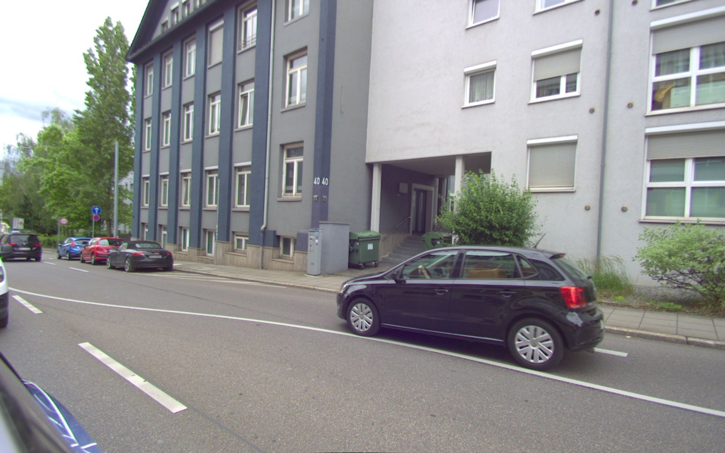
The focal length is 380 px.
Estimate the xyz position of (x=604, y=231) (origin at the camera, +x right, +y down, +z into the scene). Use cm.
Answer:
(688, 18, 1047)

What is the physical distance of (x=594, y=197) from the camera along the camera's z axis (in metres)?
10.6

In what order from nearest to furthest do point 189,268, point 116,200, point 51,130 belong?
point 189,268
point 116,200
point 51,130

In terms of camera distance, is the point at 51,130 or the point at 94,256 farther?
the point at 51,130

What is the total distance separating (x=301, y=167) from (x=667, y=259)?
1429cm

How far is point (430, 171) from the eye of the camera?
19031 millimetres

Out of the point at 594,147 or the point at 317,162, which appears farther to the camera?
the point at 317,162

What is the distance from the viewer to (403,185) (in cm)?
1843

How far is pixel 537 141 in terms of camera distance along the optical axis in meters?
11.7

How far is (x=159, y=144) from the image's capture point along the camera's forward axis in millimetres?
24515

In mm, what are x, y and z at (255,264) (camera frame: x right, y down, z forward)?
(-4491, 1699, 16726)

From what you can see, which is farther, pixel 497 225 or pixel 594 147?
pixel 594 147

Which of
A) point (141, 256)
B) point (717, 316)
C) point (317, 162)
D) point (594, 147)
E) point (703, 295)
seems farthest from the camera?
point (141, 256)

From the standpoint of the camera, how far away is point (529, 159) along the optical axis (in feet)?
39.3

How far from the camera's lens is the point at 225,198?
1866 cm

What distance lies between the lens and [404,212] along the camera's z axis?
1868cm

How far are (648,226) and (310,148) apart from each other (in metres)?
10.9

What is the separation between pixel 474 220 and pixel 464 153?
420 cm

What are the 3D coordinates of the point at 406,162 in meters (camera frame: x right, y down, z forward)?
(2.24, -2.70, 16.80)

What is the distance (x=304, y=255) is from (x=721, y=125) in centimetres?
1264

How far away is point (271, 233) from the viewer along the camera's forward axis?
16164 mm

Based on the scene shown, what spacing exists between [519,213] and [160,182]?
74.6 feet

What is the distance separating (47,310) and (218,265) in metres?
11.6
